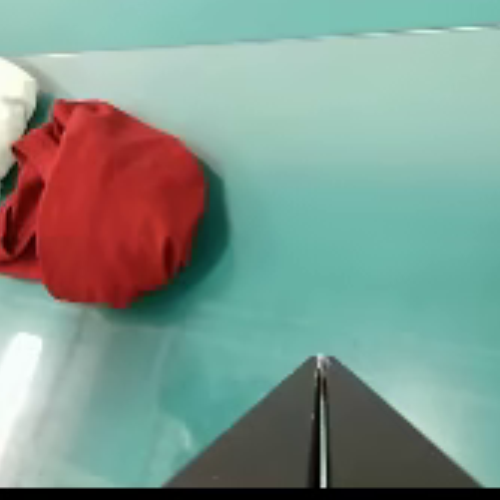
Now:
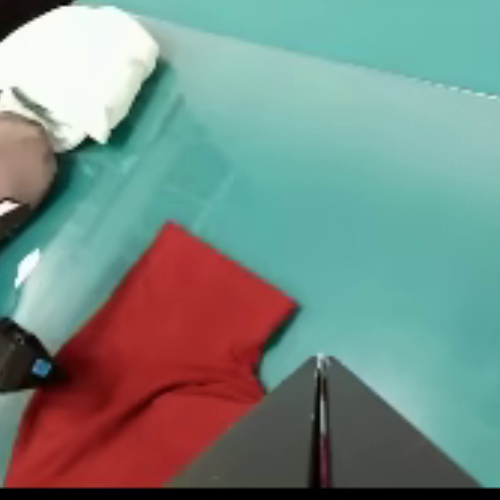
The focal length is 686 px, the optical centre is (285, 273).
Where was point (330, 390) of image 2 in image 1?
on the gripper
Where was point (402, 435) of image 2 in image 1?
on the gripper
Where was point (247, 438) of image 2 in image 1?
on the gripper
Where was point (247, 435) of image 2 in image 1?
on the gripper
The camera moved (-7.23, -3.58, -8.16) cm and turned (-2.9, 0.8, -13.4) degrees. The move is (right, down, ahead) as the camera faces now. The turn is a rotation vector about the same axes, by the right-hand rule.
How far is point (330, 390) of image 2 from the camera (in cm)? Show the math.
Match in image 1: it moves with the camera, so can't triangulate
Depth by eye ≈ 14.6 cm
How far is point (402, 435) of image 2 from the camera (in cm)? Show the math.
Match in image 1: it moves with the camera, so can't triangulate
Depth by eye ≈ 12.3 cm
